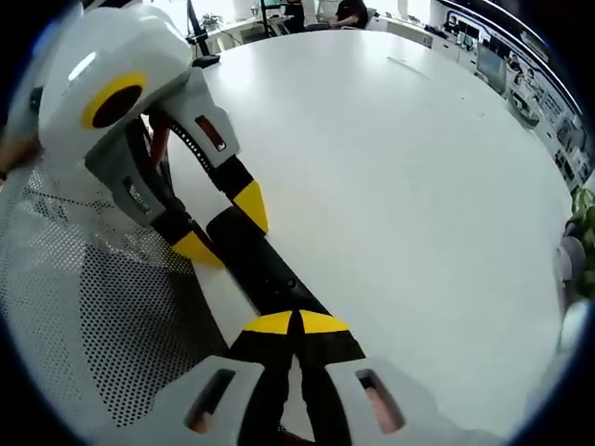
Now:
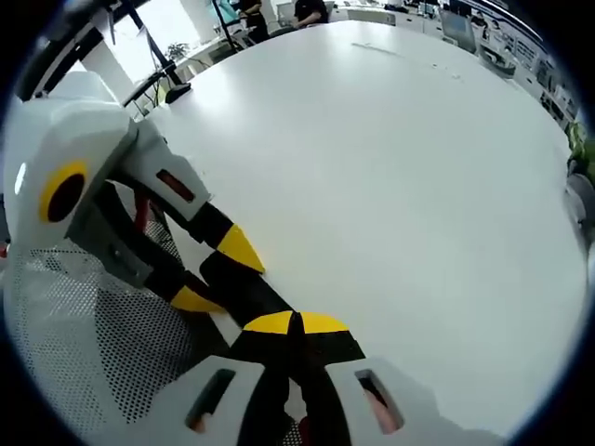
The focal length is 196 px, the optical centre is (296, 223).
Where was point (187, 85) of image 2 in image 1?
[215, 58]
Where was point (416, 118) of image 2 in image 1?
[434, 142]
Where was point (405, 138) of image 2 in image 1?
[421, 159]
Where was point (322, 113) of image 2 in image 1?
[346, 116]
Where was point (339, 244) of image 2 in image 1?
[342, 244]
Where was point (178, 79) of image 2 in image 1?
[206, 50]
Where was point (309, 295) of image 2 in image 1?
[304, 288]
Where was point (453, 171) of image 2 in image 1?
[458, 200]
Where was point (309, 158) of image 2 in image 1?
[327, 155]
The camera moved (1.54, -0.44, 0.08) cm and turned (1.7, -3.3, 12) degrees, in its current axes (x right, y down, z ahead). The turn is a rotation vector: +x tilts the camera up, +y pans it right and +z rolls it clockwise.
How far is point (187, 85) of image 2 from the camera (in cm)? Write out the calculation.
In image 1: (215, 58)
Lens distortion: too large to triangulate
Depth ≈ 44.3 cm
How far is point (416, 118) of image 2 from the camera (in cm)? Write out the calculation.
In image 1: (434, 142)
Lens distortion: too large to triangulate
Depth ≈ 19.1 cm
